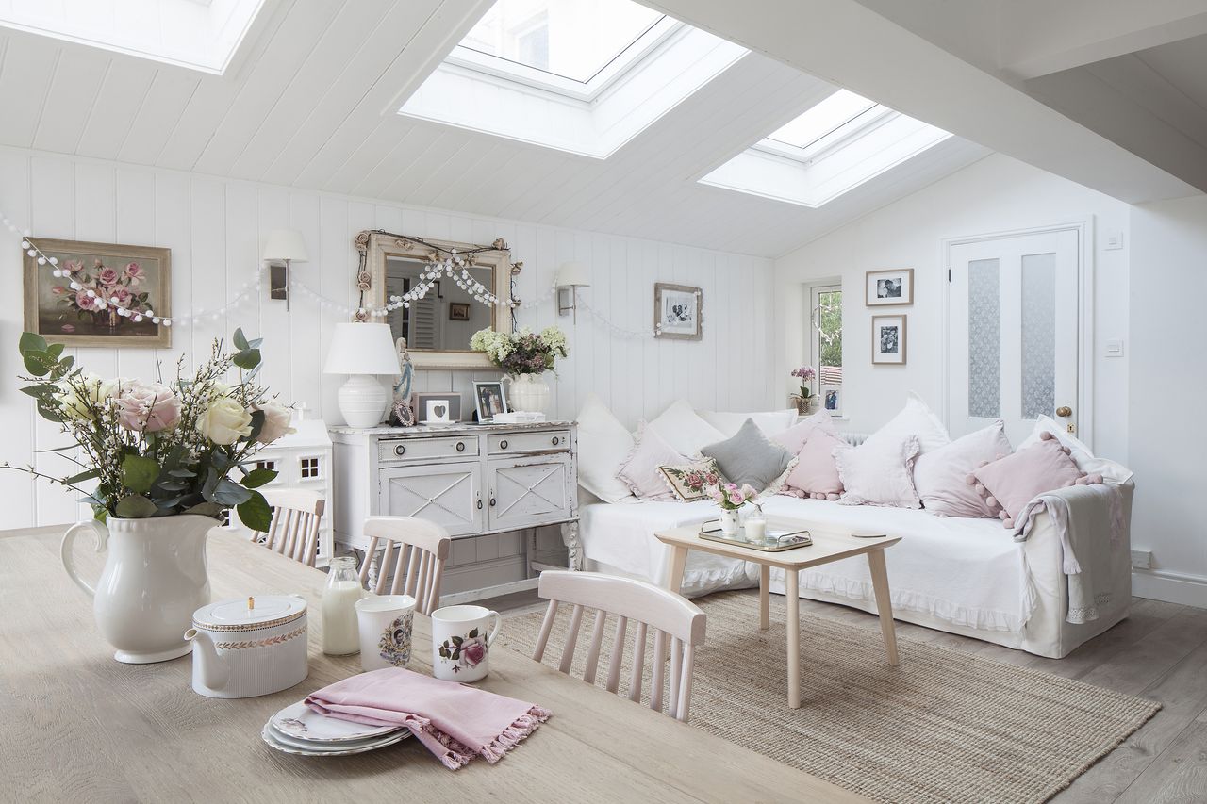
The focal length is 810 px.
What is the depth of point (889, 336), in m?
5.582
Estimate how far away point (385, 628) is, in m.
1.187
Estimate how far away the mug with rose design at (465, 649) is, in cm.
115.3
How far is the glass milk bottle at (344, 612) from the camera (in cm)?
127.5
